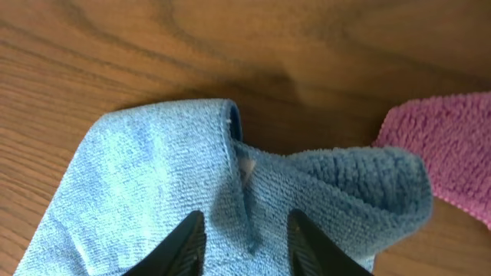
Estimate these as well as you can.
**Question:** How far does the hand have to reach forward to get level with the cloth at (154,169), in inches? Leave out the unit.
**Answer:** 1.7

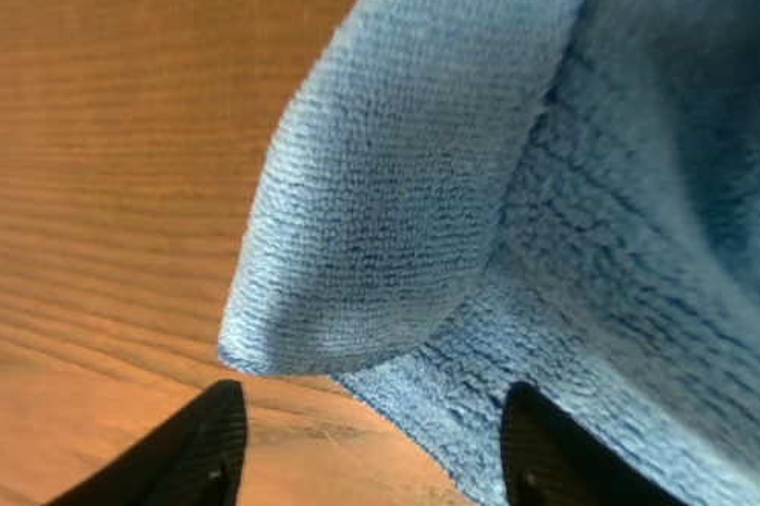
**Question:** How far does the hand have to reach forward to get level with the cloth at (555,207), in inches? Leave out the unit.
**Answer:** 0.8

